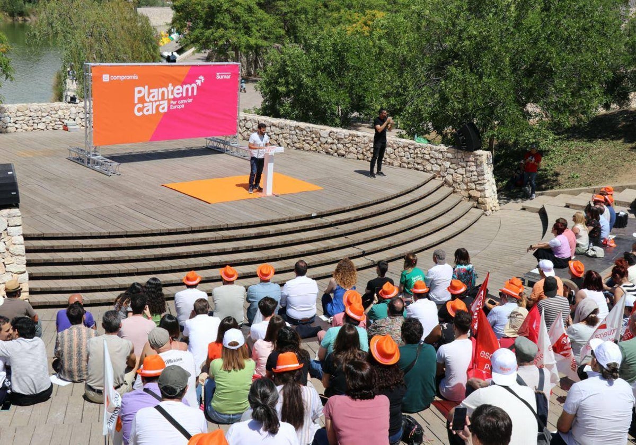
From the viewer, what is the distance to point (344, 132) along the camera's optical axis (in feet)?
59.8

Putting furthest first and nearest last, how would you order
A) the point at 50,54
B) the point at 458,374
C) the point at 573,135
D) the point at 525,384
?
the point at 50,54
the point at 573,135
the point at 458,374
the point at 525,384

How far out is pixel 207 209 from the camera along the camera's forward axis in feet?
42.4

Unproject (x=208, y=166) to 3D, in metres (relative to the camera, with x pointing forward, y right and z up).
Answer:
(16.45, -2.70, 1.37)

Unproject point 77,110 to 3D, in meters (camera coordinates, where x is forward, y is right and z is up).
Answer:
(19.83, -7.14, 3.34)

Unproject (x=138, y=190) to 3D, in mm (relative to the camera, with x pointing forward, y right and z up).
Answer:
(13961, -3764, 665)

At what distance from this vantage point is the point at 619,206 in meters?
17.5

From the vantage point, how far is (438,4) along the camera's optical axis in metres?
20.9

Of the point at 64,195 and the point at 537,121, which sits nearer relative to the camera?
the point at 64,195

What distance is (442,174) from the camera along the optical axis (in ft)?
56.2

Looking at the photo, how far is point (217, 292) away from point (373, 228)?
607 cm

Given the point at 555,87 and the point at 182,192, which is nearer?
the point at 182,192

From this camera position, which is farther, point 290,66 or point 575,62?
point 290,66

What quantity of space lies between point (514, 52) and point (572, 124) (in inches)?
418

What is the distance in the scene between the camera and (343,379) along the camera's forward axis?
19.2 ft

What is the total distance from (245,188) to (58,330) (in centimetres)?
718

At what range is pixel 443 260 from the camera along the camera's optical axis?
926 cm

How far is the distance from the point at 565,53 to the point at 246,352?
53.7 ft

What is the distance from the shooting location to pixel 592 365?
5.75 meters

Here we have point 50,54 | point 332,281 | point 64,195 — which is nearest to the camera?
point 332,281

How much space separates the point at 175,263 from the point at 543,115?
16.8 m

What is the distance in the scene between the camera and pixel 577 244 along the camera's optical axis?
1240 centimetres

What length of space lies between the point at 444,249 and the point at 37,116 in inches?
496
